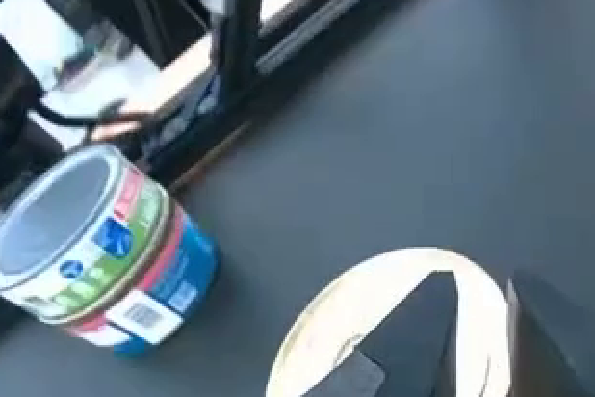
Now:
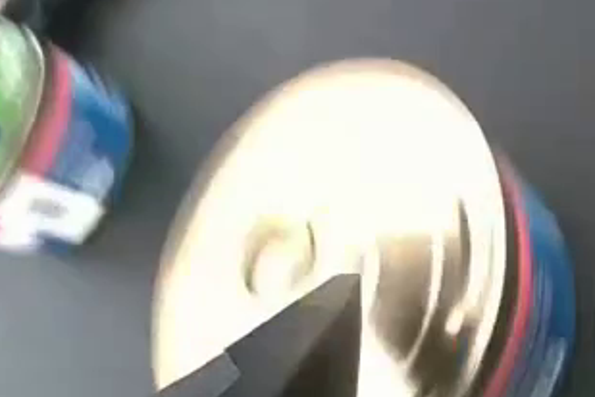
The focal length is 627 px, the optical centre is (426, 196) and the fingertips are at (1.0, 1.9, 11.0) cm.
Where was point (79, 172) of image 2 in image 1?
[169, 292]
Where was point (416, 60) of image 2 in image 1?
[457, 253]
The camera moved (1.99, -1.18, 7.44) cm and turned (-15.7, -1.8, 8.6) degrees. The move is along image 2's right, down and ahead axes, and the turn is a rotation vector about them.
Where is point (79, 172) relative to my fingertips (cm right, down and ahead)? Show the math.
Match in image 1: (169, 292)
Lens distortion: small
Corrected for the turn = (169, 292) rotated by (15.7, 1.8, -8.6) degrees = (199, 155)
Shift in x = 199 - 79 = 120 px
Pixels from centre = 199 - 426 = -227 px
Depth = (focal length × move right - pixels from centre × move ahead) / shift = (627 × 1.99 - (-227) × 7.44) / 120 = (1247.73 - (-1688.88)) / 120 = 2936.61 / 120 = 24.5 cm
Right of the camera = (x - centre x) × depth / focal length = (79 - 426) × 24.5 / 627 = -13.6 cm
Down from the camera = (y - centre y) × depth / focal length = (172 - 196) × 24.5 / 627 = -0.9 cm
Offset = (right, down, depth) - fingertips = (-13.6, -0.9, 24.5) - (1.0, 1.9, 11.0) = (-14.6, -2.8, 13.5) cm
If I closed now, would that point be between the fingertips? no
